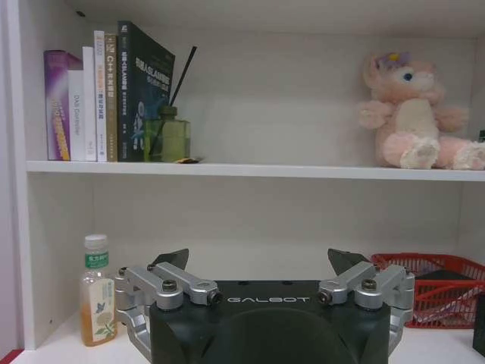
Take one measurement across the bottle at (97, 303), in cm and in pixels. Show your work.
True span: about 20.6 cm
Edge pixels: (95, 234), (99, 343)
Apparent span = sqrt((99 - 95)^2 + (343 - 234)^2) = 109 px
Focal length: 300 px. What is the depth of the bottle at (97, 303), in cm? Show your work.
Depth = focal length * true span / apparent span = 300 * 20.6 / 109 = 56.7 cm
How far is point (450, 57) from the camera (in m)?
0.74
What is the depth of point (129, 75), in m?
0.55
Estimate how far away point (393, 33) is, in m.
0.71
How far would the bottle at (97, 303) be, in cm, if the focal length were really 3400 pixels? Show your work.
Depth = focal length * true span / apparent span = 3400 * 20.6 / 109 = 642.6 cm
